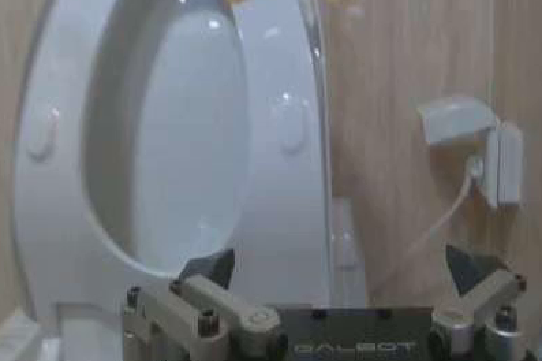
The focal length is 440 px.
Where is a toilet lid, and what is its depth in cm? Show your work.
Pixel: (171, 145)
Endpoints: (23, 100), (322, 82)
Size in pixels = sqrt((322 - 23)^2 + (100 - 82)^2) = 300 px
Physical size ≈ 33.5 cm
Depth = focal length * physical size / size in pixels = 440 * 33.5 / 300 = 49.1 cm
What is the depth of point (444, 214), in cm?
79.5
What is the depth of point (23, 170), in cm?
48.0
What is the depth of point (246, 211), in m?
0.444
